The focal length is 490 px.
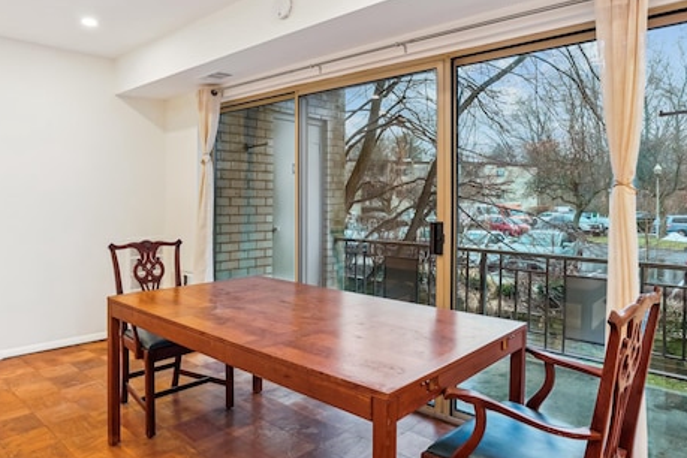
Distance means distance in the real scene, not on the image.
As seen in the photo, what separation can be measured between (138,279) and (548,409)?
2485 millimetres

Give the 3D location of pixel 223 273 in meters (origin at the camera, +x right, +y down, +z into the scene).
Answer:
(-1.11, 0.41, 4.46)

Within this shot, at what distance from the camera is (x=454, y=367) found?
1622 millimetres

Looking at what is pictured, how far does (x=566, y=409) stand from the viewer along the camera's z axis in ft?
8.91

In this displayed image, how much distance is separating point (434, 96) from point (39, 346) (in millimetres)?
3680

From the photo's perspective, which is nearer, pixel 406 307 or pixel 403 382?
pixel 403 382

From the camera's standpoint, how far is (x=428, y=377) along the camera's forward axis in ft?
4.90

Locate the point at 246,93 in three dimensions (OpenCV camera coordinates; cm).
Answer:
(-82, -113, 401)

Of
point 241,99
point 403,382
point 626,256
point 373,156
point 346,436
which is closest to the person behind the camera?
point 403,382

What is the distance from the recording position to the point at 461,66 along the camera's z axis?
2812mm

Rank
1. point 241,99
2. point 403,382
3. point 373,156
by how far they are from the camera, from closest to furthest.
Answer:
point 403,382 → point 373,156 → point 241,99

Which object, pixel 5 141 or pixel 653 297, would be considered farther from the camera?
pixel 5 141

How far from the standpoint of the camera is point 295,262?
3756mm

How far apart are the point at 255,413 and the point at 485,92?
2.26 meters

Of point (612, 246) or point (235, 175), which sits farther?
point (235, 175)

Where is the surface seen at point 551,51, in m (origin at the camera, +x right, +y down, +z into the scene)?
(1.03, -0.89, 2.55)

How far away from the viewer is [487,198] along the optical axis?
110 inches

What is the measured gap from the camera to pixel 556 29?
2.46 meters

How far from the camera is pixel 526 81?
2656 mm

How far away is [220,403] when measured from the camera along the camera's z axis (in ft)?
9.94

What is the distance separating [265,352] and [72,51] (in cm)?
368

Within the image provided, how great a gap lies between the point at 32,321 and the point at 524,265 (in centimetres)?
377

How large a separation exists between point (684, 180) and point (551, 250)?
24.8 inches
